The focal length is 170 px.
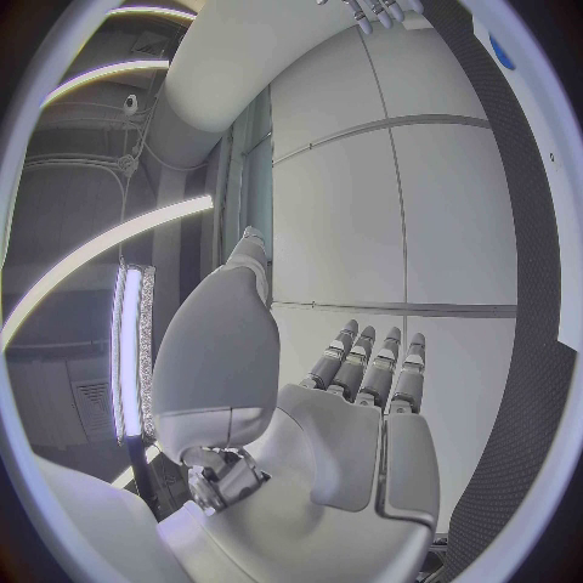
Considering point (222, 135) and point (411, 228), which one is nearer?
point (411, 228)

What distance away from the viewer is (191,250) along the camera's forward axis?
1.552 metres

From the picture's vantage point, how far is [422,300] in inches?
24.37

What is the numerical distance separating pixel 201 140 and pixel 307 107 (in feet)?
3.433

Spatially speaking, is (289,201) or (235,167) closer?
(289,201)

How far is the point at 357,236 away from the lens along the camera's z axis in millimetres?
780

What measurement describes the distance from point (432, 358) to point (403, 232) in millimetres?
467

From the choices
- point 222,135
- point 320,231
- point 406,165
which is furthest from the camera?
point 222,135

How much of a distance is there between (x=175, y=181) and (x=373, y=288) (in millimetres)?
2116

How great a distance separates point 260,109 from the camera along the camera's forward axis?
137.9 centimetres

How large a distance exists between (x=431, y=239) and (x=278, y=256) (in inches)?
34.43

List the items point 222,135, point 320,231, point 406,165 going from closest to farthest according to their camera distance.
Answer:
point 406,165 → point 320,231 → point 222,135

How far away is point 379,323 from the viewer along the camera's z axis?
0.718 meters

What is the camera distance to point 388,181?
65.5 centimetres

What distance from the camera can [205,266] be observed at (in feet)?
4.826

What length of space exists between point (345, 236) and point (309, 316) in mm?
411

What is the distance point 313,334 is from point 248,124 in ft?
6.290

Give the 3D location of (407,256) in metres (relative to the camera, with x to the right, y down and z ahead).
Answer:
(0.519, -0.133, 0.647)

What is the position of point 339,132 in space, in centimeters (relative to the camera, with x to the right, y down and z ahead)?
(25.6, -72.4, 74.9)

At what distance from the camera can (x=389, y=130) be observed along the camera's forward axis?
0.597 metres

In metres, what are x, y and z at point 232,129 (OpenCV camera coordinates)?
(-0.645, -1.376, 1.342)

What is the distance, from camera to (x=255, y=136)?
1432 millimetres

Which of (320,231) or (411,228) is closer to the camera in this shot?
(411,228)
